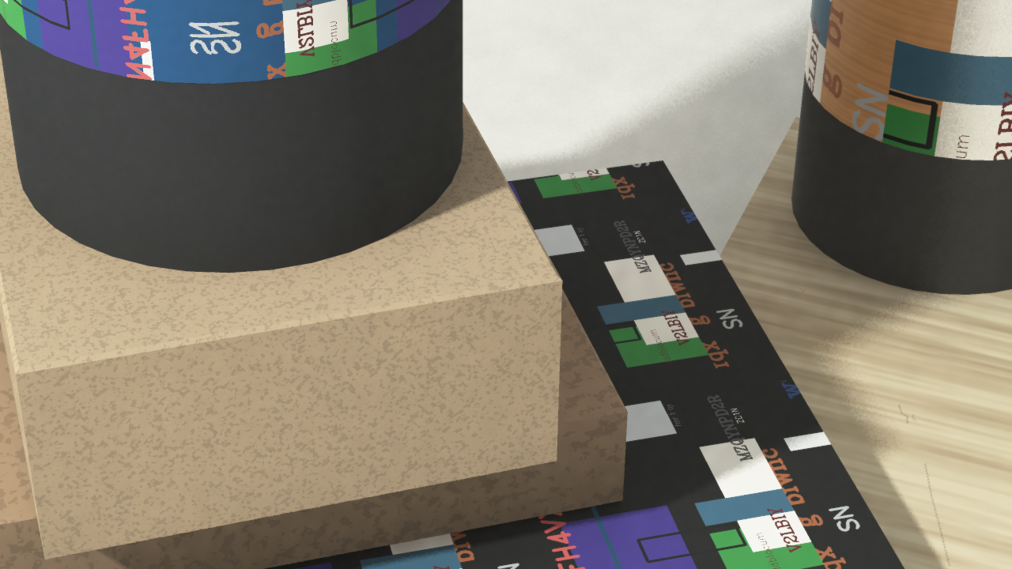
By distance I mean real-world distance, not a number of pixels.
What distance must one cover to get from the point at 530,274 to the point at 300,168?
46 millimetres

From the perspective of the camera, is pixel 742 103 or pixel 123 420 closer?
pixel 123 420

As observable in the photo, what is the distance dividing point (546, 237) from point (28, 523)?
0.547 feet

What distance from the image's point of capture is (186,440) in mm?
386

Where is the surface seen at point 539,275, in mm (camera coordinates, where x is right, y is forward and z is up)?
(6, 391, 2)

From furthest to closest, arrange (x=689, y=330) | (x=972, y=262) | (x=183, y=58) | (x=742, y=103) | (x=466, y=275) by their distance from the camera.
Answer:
(x=742, y=103) → (x=972, y=262) → (x=689, y=330) → (x=466, y=275) → (x=183, y=58)

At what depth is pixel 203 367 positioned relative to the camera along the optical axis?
37.8cm

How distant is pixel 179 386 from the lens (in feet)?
1.24

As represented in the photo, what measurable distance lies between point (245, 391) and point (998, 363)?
210 millimetres

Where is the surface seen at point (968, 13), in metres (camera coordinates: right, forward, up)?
(0.106, 0.490, 0.062)

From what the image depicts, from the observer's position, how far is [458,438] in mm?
405

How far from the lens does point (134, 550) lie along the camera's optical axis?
1.362 feet

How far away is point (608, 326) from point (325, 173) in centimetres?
12.9

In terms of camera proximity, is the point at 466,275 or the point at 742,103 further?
the point at 742,103

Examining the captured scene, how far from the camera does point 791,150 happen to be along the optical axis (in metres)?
0.59

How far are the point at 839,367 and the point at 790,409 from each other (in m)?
0.04

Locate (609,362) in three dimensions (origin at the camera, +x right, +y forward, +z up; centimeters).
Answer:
(2.3, 48.4, -1.8)

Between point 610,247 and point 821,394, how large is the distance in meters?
0.06

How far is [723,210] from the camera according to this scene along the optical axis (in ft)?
1.87

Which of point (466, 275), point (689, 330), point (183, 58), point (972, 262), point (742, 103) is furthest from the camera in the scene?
point (742, 103)

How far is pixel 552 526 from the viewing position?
1.442 ft

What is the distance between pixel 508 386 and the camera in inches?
15.80
